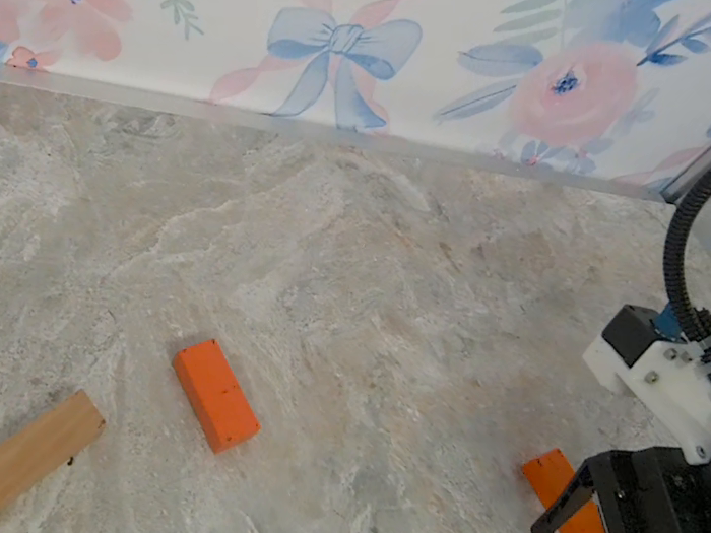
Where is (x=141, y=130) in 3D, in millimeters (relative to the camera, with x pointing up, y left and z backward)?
(103, 175, -523)

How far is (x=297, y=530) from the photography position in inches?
16.34

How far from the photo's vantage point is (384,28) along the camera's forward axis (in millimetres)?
612

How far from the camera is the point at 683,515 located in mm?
405

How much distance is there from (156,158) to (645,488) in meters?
0.370

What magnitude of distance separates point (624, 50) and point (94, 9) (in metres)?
0.516

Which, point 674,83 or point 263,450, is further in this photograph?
point 674,83

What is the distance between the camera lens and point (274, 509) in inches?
16.30

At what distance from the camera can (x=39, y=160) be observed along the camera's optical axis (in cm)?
45.5

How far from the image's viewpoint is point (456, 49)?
0.659 meters

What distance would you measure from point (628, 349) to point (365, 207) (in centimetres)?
23.0

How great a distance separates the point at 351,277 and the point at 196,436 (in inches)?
7.48

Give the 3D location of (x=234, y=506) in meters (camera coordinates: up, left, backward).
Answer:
(-0.128, 0.074, -0.401)

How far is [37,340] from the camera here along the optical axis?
38.6cm

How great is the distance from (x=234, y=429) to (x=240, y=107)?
1.046ft

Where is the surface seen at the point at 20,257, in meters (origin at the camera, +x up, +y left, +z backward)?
(0.004, 0.217, -0.408)

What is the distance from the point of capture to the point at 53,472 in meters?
0.354

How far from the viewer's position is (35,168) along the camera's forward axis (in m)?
0.450

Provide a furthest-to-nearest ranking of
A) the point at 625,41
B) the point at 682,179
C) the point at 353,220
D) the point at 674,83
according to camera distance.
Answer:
the point at 682,179
the point at 674,83
the point at 625,41
the point at 353,220

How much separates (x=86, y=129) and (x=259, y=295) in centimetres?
18.1

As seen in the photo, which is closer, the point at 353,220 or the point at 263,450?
the point at 263,450

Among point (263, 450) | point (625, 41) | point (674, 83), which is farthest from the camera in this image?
point (674, 83)
